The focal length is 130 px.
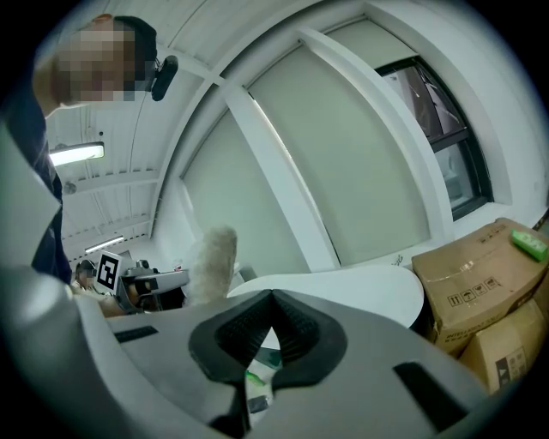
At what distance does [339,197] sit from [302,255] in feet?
1.929

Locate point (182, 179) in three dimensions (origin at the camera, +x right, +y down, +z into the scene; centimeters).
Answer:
(-157.2, -72.6, 185.2)

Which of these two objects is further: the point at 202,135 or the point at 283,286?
the point at 202,135

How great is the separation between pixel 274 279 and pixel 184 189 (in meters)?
1.980

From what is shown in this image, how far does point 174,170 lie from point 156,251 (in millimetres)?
3662

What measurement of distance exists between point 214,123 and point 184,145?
0.516 metres

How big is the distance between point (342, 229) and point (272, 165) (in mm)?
738

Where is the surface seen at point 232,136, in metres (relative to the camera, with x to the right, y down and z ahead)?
(-0.460, -0.921, 1.206)

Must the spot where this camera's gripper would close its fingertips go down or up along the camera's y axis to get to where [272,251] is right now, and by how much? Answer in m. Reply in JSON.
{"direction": "down", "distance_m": 0.242}

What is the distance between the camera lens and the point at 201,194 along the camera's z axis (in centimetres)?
166.7

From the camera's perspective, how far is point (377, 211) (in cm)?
79.6

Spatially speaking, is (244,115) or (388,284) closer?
(388,284)

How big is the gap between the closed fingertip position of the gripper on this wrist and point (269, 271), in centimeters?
136.7

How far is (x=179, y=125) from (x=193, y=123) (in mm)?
173

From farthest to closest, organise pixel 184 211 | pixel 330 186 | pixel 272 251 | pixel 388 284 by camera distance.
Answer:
pixel 184 211, pixel 272 251, pixel 330 186, pixel 388 284

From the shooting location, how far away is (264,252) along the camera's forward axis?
1.350 meters

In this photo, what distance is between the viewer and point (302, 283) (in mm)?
926

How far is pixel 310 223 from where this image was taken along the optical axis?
3.021 feet

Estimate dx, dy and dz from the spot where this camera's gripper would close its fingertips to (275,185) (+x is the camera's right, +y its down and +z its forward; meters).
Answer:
(0.006, -0.341, 0.879)

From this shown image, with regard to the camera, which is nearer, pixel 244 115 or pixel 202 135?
pixel 244 115

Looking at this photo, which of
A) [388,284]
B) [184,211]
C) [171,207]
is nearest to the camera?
[388,284]

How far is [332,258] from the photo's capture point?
91.0 centimetres

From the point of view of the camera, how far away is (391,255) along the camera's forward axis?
2.546 ft

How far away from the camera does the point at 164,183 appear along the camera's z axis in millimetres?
1966

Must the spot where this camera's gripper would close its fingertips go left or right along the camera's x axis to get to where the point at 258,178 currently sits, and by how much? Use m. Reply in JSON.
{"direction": "left", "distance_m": 0.155}

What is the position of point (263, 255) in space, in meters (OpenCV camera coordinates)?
(-0.130, 0.358, 1.370)

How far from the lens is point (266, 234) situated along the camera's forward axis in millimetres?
1286
